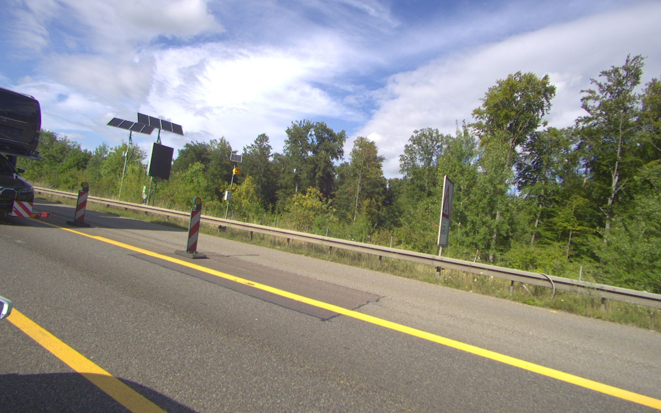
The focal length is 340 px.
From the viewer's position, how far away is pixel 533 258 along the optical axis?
17286 mm

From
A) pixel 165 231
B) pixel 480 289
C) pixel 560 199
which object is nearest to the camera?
pixel 480 289

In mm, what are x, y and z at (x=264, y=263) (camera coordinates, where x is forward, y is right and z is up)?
(9242, -1840, -1245)

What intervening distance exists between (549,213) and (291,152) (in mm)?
50835

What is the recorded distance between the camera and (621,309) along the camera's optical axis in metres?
7.78

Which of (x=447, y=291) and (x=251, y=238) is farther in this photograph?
(x=251, y=238)

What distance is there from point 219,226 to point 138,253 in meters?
7.61

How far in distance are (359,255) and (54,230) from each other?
9.60 metres

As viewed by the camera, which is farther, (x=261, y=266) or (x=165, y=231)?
(x=165, y=231)

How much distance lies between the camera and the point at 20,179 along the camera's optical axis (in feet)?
33.3

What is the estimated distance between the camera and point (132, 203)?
61.0ft

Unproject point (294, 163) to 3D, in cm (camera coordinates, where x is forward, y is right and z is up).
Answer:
(7471, -830, 1093)

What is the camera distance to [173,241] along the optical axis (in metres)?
11.2

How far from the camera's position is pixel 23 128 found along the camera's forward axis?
1017cm

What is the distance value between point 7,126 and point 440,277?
13332 millimetres

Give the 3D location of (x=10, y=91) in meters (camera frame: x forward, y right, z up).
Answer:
(9.74, -9.21, 3.43)

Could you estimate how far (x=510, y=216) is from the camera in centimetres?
2024

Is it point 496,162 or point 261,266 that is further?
point 496,162

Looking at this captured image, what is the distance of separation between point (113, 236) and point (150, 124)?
1393 centimetres

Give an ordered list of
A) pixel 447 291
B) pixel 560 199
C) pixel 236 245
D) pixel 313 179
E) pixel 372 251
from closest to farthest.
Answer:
pixel 447 291
pixel 372 251
pixel 236 245
pixel 560 199
pixel 313 179

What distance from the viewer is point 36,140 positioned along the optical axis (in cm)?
1033

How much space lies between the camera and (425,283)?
9.36 metres

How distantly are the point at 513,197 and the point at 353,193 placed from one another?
4467cm
